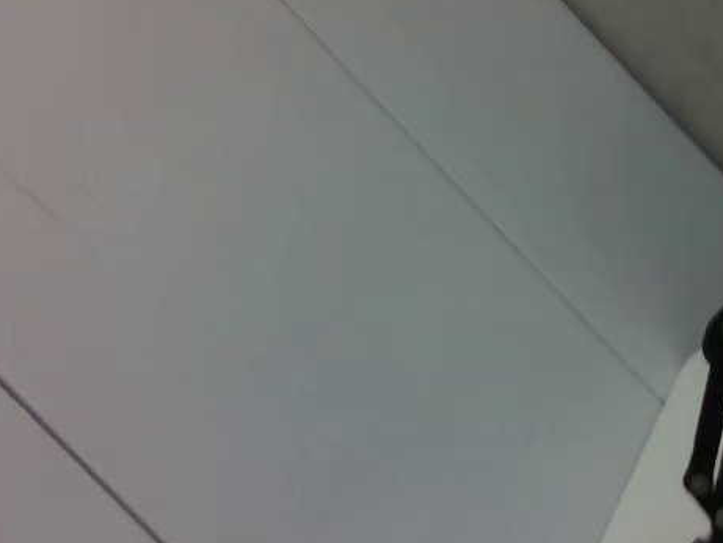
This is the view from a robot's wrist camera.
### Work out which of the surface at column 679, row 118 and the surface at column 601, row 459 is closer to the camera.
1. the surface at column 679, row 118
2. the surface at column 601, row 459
2.

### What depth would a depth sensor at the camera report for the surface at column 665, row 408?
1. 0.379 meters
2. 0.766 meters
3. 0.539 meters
2.

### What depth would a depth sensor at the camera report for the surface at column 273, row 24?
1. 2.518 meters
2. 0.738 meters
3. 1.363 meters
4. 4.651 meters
2.

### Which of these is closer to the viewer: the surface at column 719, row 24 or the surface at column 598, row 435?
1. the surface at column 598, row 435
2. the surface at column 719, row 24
1.

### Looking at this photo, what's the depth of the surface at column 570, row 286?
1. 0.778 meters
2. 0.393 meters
1.

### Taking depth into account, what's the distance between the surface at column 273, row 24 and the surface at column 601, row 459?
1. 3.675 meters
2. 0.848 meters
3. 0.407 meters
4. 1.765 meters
3.

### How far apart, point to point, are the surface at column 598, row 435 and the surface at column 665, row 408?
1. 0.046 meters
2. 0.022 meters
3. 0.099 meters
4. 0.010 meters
3.

